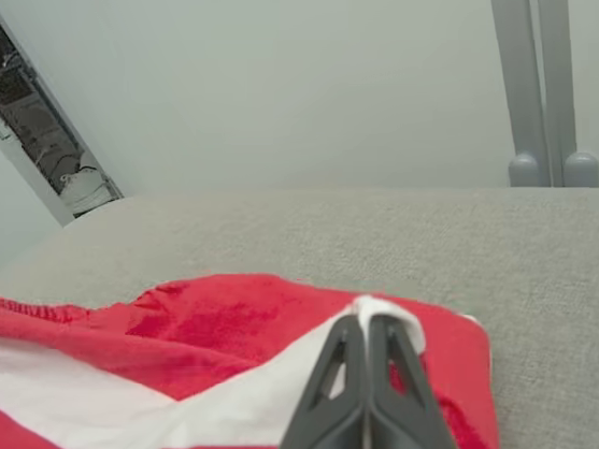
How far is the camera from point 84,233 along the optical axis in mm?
638

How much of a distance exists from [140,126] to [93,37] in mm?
179

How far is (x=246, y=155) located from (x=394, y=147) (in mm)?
310

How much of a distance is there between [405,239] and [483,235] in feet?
0.180

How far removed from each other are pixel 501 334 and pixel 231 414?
158 mm

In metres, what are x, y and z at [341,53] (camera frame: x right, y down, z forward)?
(0.059, -0.231, 0.750)

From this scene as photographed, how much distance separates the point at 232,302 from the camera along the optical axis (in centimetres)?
30.2

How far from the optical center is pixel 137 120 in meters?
1.130

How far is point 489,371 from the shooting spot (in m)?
0.246

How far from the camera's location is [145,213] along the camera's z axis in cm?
61.6

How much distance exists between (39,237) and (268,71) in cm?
56.3

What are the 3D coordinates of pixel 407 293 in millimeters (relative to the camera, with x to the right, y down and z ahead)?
(66, 42, 317)

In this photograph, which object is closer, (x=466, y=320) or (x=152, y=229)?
(x=466, y=320)

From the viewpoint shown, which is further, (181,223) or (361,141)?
(361,141)

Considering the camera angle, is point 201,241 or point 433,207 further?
point 201,241

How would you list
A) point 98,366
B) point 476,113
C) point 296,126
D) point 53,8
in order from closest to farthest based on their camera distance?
point 98,366 → point 476,113 → point 296,126 → point 53,8

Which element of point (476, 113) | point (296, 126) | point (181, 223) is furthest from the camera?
point (296, 126)

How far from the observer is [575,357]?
0.771 ft

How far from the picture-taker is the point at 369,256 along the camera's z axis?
37.1 cm

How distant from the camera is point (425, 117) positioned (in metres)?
0.730

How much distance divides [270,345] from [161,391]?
6.5cm

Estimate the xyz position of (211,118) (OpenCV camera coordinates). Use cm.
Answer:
(-15.5, -18.6, 99.3)

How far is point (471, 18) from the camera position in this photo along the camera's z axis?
0.619 metres
